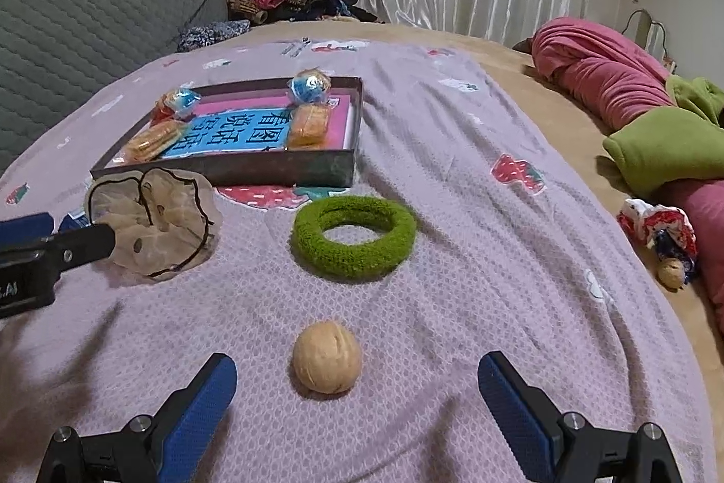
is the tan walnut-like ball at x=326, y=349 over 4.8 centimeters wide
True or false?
false

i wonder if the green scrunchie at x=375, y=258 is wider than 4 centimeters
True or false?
true

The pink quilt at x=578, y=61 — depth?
51.8 centimeters

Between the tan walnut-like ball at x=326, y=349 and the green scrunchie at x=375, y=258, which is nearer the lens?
the tan walnut-like ball

